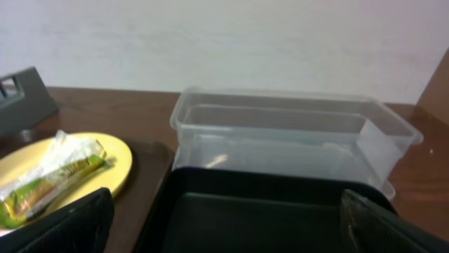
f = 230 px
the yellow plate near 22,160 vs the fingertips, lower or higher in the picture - Higher.
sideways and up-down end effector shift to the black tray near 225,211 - 0.3 centimeters to the right / 15.0 centimeters down.
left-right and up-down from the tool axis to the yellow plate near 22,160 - 29.4 centimeters to the left / 11.3 centimeters down.
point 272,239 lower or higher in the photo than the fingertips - Lower.
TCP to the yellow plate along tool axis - 20.5 centimeters.
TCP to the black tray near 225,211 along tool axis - 14.8 centimeters.
